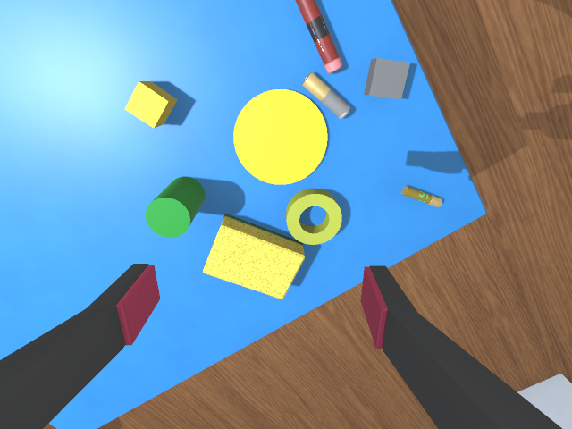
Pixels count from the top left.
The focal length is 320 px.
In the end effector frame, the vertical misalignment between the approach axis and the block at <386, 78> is 65 mm up.
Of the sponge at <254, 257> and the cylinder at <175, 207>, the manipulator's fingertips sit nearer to the cylinder.
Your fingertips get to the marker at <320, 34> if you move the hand 35 mm to the right, 100 mm up and 227 mm forward.
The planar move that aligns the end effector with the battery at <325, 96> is 42 mm to the right and 50 mm up.
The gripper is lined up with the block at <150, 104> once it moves 114 mm to the left and 44 mm up.
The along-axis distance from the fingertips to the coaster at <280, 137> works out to 237 mm.
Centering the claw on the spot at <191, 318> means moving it 116 mm to the left and 218 mm down.
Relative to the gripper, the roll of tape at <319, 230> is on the right.
